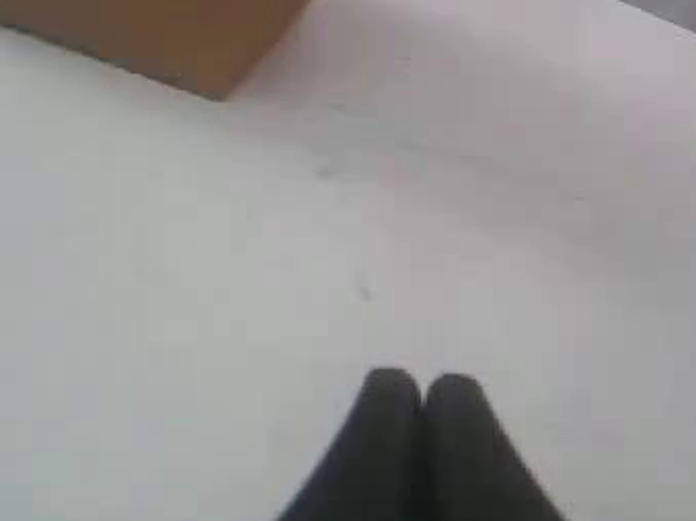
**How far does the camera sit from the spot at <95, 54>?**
44.2cm.

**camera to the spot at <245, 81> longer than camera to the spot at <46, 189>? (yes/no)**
Yes.

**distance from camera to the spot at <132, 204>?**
38.2cm.

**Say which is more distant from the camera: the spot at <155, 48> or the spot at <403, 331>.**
The spot at <155, 48>.

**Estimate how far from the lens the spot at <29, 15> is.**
43.8cm.

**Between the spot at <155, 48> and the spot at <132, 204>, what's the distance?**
8.6cm.

